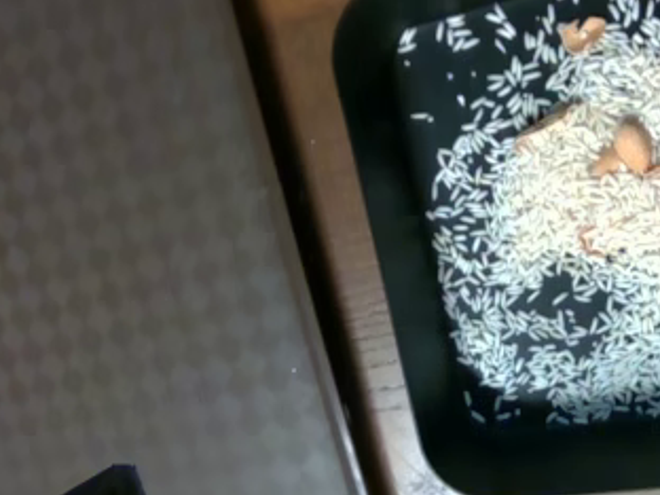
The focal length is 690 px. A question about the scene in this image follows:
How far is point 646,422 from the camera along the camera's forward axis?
252 mm

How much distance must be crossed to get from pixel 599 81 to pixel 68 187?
23.7 centimetres

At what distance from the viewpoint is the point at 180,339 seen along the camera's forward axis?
0.325 m

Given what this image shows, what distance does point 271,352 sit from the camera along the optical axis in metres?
0.308

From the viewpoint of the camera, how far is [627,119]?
0.236 metres

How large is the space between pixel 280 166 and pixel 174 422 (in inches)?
5.25

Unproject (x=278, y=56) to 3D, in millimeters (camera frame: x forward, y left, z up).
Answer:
(288, 20, 78)

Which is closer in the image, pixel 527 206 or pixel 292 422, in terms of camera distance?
pixel 527 206

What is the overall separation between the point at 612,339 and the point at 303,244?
133 mm

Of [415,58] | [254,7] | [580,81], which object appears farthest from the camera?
[254,7]

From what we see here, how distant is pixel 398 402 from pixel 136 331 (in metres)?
0.128

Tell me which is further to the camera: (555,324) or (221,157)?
(221,157)

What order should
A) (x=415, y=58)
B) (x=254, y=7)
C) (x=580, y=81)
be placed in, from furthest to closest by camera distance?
1. (x=254, y=7)
2. (x=415, y=58)
3. (x=580, y=81)

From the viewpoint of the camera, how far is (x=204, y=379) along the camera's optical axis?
0.324 meters

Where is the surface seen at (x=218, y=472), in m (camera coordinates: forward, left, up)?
(0.329, 0.051, -0.106)

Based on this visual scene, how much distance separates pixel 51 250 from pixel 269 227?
11.3cm

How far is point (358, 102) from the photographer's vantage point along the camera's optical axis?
25.7cm

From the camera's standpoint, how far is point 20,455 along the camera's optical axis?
372mm

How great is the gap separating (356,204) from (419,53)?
0.065m

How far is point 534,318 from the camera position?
0.262 metres

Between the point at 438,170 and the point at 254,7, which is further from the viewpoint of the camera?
the point at 254,7

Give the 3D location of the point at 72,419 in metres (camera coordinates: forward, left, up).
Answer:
(0.355, 0.124, -0.085)

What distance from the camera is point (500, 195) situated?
0.260 m
